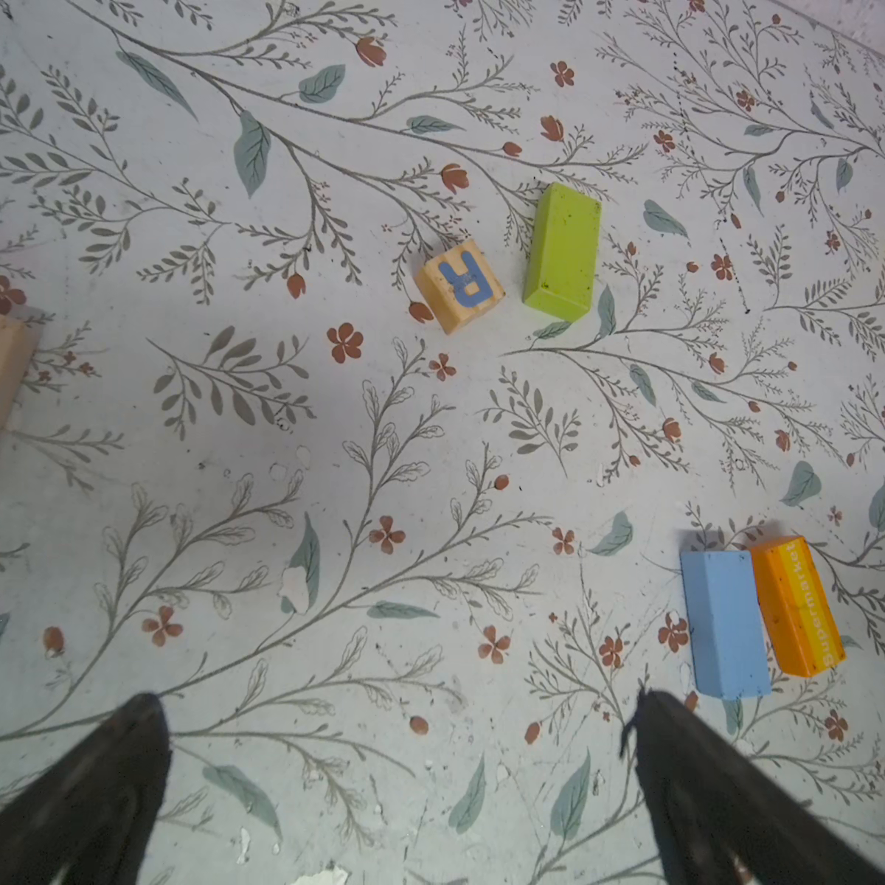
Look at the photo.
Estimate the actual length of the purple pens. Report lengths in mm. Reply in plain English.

I can't tell, because I don't see any purple pens.

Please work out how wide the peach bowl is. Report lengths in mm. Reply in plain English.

I don't see the peach bowl anywhere in the frame.

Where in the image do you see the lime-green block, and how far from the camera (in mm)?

column 561, row 253, 245mm

